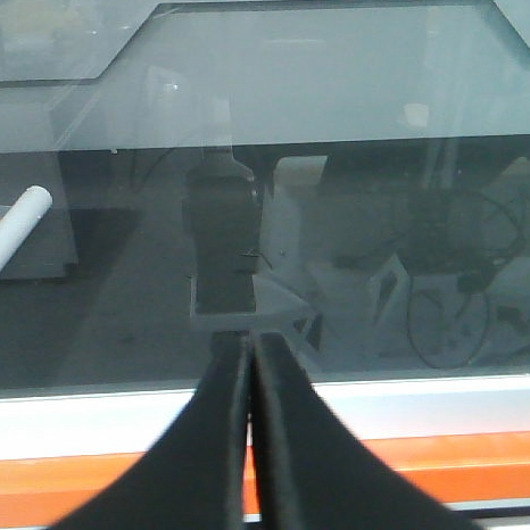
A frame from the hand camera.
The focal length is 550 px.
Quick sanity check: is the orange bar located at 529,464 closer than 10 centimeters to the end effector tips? No
